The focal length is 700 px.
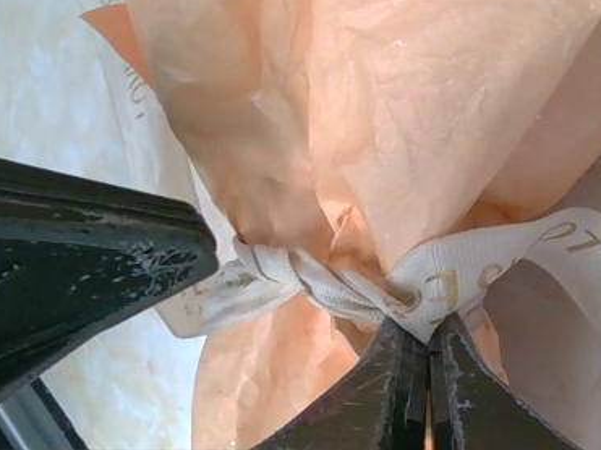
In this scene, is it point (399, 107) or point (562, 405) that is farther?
point (562, 405)

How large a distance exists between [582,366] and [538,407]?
0.02 meters

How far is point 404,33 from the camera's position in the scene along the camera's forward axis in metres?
0.12

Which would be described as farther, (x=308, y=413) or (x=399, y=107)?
(x=399, y=107)

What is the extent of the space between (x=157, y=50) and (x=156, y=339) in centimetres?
18.1

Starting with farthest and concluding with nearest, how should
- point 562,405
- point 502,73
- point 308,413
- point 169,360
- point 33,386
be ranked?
1. point 33,386
2. point 169,360
3. point 562,405
4. point 502,73
5. point 308,413

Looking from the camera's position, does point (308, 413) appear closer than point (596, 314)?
Yes

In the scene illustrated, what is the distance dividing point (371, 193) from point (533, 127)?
0.106 feet

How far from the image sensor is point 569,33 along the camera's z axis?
0.10 m

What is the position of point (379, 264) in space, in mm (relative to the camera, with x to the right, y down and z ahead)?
(16, 8, 136)

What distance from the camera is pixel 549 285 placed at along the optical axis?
7.20 inches

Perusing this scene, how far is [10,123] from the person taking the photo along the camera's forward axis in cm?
38.3

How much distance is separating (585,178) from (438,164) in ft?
0.24

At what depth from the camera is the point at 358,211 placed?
13.7 cm

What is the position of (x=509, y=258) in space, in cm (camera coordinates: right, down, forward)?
(4.0, 0.6, 12.9)

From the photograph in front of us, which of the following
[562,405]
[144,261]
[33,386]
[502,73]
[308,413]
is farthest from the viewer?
[33,386]

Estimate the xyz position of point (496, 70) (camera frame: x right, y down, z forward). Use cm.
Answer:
(3.2, -2.5, 11.1)

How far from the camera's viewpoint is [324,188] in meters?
0.14

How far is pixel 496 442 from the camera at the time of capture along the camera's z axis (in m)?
0.07

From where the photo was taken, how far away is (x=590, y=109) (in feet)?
0.42

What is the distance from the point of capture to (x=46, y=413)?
39.0 cm

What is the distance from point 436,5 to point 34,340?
0.10 metres
